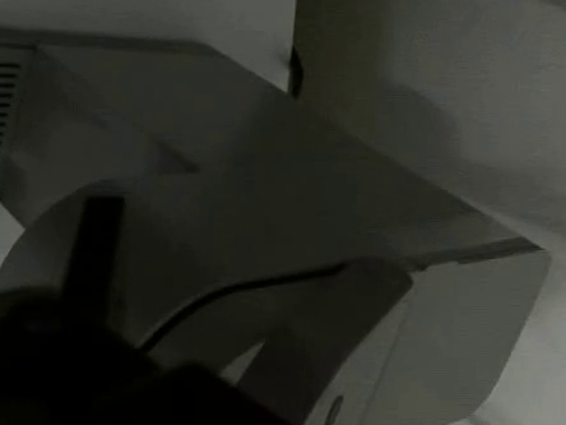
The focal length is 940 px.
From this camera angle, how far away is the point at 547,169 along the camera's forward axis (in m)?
0.851

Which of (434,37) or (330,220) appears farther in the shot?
(434,37)

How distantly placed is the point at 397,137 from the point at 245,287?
0.651 meters

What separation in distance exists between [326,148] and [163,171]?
0.110 m

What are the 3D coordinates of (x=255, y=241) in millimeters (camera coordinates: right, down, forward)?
(-12, 12, 394)

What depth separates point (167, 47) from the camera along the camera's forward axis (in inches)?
24.99

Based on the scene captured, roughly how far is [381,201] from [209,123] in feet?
0.335

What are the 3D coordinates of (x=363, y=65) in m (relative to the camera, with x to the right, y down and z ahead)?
(0.086, -0.157, 0.997)

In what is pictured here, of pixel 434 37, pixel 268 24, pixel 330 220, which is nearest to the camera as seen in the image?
pixel 330 220

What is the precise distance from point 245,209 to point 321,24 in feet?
2.152

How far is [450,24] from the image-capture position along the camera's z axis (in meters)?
0.889

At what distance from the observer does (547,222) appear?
868mm

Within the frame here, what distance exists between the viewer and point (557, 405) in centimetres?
91.5

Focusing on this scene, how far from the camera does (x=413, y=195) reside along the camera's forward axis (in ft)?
1.656

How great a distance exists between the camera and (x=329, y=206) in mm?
453

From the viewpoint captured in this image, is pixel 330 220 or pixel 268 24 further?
pixel 268 24

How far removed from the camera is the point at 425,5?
2.971ft

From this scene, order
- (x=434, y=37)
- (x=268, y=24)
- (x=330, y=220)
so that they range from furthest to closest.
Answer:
1. (x=434, y=37)
2. (x=268, y=24)
3. (x=330, y=220)

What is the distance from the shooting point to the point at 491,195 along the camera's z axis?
91.4 centimetres

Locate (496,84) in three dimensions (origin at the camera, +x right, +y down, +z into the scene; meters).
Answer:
(0.195, -0.118, 0.866)

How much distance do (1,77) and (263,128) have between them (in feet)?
0.540

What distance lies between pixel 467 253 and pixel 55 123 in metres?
0.239
